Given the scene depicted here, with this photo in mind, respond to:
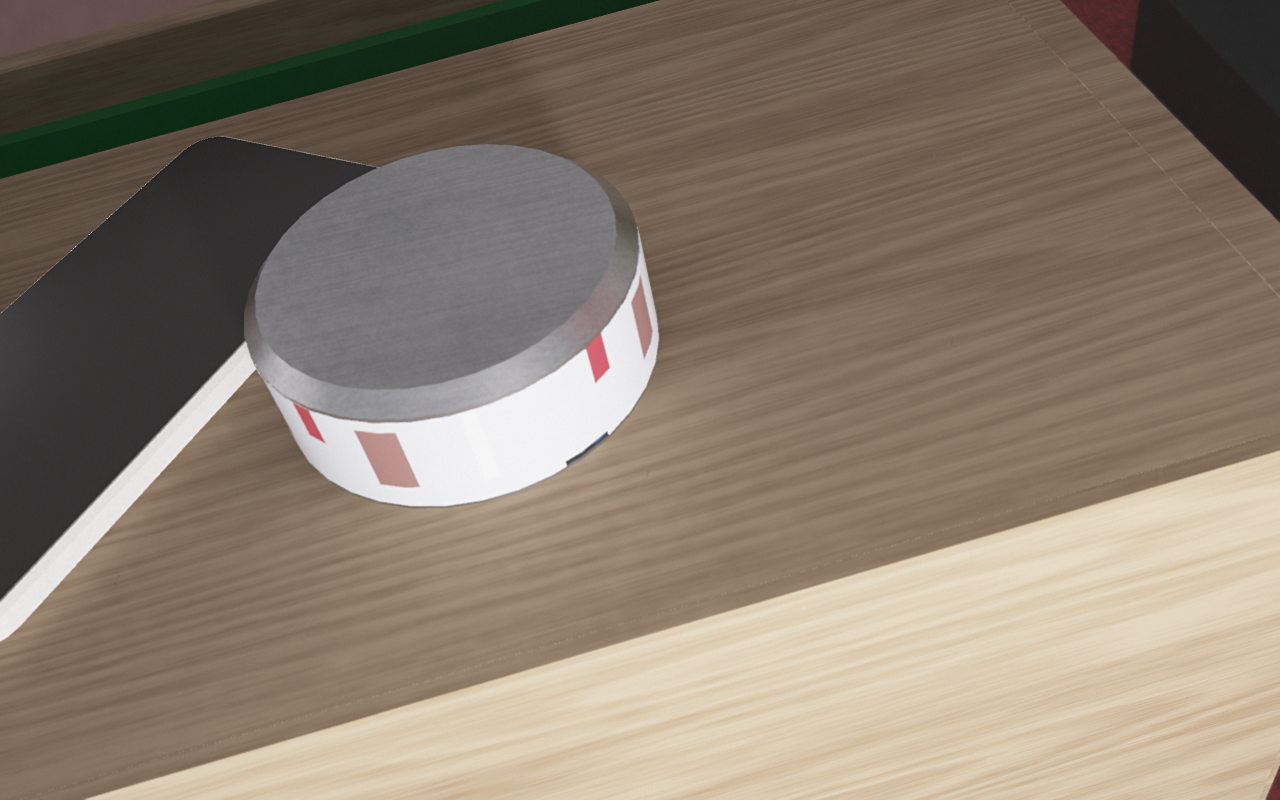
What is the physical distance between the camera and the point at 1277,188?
2.24m

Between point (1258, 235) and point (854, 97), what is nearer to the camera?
point (1258, 235)

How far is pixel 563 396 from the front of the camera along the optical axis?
0.803 feet

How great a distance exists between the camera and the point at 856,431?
0.26 metres

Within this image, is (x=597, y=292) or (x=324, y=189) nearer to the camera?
(x=597, y=292)

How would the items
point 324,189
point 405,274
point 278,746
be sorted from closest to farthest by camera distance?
point 278,746 < point 405,274 < point 324,189

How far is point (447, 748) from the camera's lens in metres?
0.24

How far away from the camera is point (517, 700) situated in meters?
0.24

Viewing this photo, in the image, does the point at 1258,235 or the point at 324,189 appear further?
the point at 324,189

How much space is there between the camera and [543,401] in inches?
9.55

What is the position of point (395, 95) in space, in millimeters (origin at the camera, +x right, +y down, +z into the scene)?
(-73, -91, 376)

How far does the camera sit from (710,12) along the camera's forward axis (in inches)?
14.91

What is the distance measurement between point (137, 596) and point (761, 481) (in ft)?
0.43

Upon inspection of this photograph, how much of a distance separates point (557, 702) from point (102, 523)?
0.11 metres

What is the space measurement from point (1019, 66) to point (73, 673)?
269 mm

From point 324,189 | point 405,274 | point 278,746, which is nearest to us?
point 278,746

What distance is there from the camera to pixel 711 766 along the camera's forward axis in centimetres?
27.1

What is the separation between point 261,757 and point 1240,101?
8.014ft

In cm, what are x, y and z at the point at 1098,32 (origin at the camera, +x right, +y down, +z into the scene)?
(106.7, -85.5, 293.2)

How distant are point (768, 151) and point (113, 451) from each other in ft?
0.57

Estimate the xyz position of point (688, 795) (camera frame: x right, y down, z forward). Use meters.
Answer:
(0.011, 0.087, 0.278)

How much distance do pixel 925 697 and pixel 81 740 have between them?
17.0 cm

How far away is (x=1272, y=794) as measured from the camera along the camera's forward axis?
167.6 cm
